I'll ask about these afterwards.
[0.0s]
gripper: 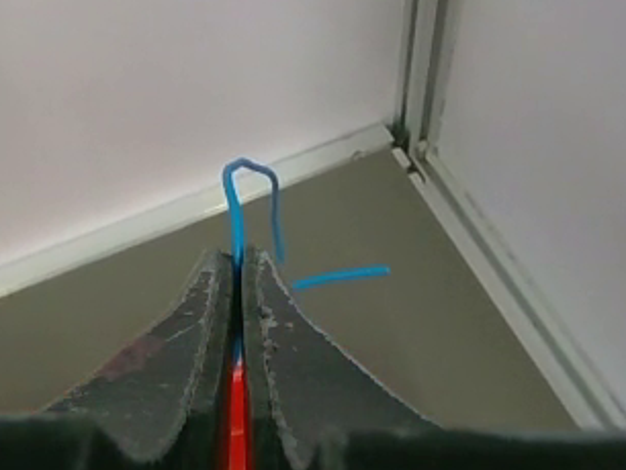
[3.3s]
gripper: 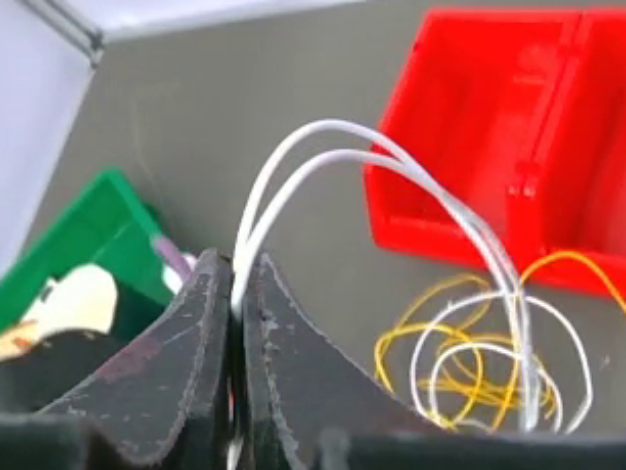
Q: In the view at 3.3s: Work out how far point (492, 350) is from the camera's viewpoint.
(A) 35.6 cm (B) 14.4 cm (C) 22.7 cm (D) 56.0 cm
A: D
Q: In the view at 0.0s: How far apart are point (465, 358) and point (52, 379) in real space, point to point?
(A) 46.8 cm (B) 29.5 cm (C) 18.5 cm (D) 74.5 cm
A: B
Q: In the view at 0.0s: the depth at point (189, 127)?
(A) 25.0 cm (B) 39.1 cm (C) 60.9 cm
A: C
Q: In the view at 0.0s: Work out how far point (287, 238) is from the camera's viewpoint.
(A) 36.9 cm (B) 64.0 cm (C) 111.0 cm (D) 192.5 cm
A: B
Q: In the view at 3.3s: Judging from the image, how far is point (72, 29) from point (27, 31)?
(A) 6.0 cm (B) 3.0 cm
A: A
